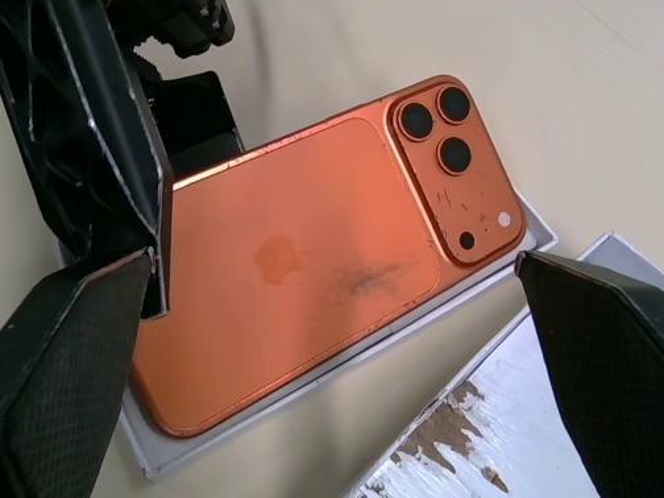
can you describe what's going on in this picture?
an orange phone lies face down in a shallow white box or tray on a pale surface, with dark gripper parts reaching in from the sides. the phone's back has some dark scuff marks, and a white box with a torn surface sits at the lower right.
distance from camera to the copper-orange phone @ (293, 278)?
0.194 meters
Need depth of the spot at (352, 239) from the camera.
0.201 meters
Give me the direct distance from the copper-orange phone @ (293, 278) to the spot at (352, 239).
0.028 meters
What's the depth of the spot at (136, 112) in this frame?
0.102 meters
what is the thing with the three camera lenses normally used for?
it's a phone, so it's normally used for calls, messages, apps and taking photos.
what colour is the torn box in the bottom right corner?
it's white, with brown showing where the surface has torn away.
